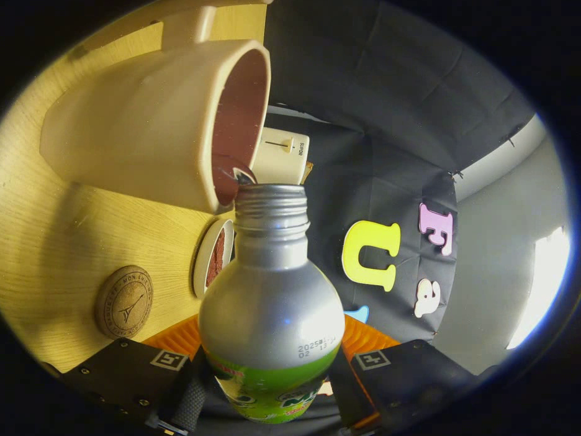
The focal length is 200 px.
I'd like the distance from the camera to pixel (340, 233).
73.4 centimeters
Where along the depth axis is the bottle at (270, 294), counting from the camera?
6.9 centimeters
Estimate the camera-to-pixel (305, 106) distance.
77.0 centimeters
